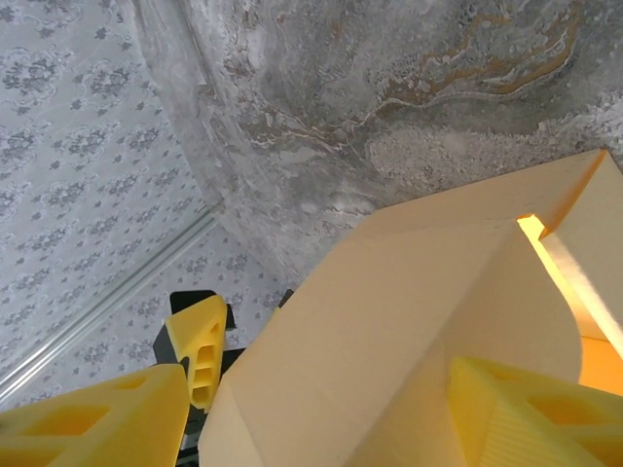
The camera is 4.7 in above the table.
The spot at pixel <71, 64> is 2.3 in above the table.
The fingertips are 4.5 in off the table.
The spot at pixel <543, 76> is 0.0 in above the table.
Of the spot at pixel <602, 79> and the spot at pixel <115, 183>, the spot at pixel <115, 183> is higher.
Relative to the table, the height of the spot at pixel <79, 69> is 2.1 in.
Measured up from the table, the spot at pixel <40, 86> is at 3.8 in.
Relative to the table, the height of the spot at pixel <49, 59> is 2.9 in.
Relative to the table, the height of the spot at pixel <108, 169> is 3.9 in.
